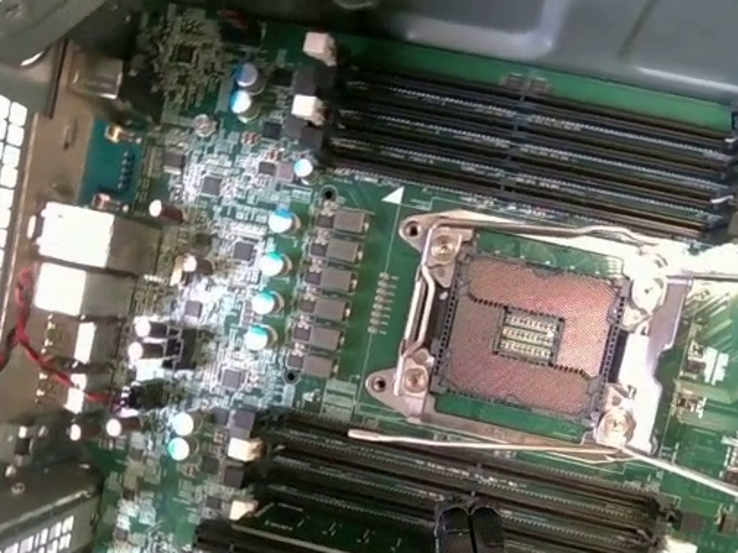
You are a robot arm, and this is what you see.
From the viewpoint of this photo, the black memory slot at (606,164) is 7.7 inches away.
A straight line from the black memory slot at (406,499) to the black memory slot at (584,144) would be 5.4 inches long.
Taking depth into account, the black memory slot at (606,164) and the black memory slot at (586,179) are 0.4 inches apart.
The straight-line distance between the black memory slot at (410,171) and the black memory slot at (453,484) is 4.3 inches.
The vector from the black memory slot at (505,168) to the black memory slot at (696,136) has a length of 2.5 inches.
